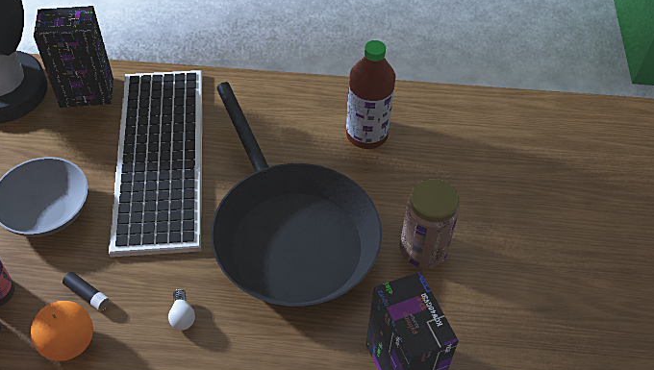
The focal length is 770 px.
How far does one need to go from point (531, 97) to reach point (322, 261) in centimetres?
48.3

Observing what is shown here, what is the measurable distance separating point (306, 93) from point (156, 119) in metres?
0.25

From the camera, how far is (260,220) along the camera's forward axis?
3.736 feet

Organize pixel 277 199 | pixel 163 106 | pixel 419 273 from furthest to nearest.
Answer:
pixel 163 106
pixel 277 199
pixel 419 273

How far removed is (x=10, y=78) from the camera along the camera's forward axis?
122.5 centimetres

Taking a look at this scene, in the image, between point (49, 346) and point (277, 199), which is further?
point (277, 199)

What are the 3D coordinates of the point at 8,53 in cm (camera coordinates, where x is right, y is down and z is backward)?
(-48.4, -20.0, -116.1)

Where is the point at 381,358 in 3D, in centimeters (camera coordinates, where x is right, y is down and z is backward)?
(6.8, 21.9, -97.2)

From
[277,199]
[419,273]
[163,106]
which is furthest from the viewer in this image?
[163,106]

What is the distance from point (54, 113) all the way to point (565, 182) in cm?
82.7

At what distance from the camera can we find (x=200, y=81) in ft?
4.25

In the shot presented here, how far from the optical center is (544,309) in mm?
1066

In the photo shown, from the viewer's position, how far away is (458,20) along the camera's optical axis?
7.959ft

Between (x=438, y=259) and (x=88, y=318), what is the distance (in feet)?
1.56

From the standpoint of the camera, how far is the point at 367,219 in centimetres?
111.6

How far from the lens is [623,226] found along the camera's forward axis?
3.782ft

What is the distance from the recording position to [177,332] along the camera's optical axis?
40.63 inches

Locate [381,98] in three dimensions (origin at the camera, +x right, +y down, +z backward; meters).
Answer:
(0.080, -0.128, -1.142)

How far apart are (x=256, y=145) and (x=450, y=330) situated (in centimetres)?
44.1

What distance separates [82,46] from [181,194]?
27.6cm

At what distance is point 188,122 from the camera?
1236 mm

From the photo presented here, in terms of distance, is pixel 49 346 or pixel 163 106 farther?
pixel 163 106
